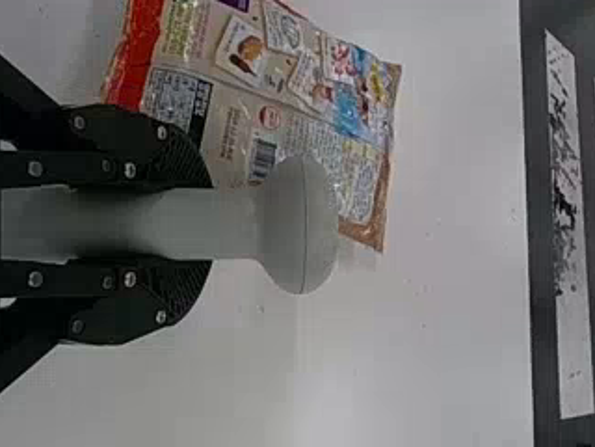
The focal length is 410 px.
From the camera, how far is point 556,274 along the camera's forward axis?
6.680 ft

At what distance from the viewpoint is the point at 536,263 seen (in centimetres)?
193.9

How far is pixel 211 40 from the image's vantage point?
0.827ft

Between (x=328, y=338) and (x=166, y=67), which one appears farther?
(x=328, y=338)

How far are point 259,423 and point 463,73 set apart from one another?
44.2 centimetres

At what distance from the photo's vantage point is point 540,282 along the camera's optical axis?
6.339ft

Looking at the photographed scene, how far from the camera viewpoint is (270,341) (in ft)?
0.981

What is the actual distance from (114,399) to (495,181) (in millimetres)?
454

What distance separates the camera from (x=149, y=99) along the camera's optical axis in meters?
0.237

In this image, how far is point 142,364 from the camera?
254 mm

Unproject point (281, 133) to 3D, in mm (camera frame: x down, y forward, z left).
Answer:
(-60, 270, 10)

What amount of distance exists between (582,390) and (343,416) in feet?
7.904

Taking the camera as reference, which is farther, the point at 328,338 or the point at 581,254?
the point at 581,254

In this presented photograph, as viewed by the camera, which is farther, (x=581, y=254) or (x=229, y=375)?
(x=581, y=254)

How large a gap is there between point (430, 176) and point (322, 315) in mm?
196

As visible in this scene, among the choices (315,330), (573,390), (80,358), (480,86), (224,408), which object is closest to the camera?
(80,358)

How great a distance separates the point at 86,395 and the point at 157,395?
38 mm

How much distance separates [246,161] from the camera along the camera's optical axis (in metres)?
0.257

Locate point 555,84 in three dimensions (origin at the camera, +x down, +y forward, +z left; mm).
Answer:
(-855, 2322, -1582)

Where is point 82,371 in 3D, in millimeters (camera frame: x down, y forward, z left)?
(83, 238, 120)

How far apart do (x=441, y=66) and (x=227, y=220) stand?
37.3cm

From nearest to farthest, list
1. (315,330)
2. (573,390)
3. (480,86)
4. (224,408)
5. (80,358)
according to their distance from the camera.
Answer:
(80,358) < (224,408) < (315,330) < (480,86) < (573,390)

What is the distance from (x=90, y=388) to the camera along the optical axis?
239mm
